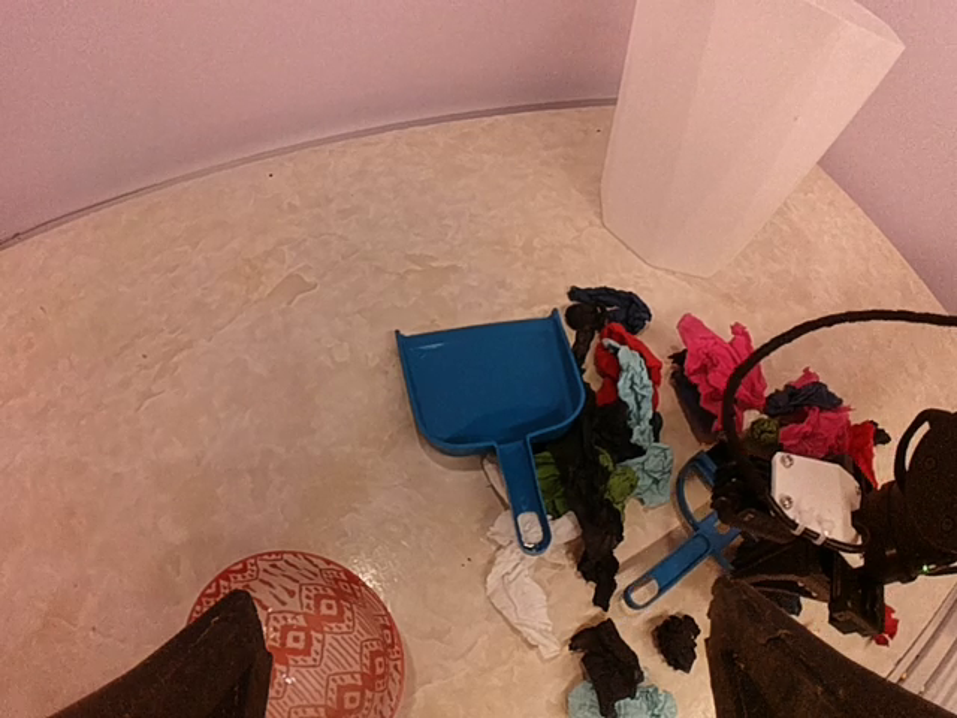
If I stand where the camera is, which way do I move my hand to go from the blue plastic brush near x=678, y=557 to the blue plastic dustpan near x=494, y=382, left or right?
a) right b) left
b
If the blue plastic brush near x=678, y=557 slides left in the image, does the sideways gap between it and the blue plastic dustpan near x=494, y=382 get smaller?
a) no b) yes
b
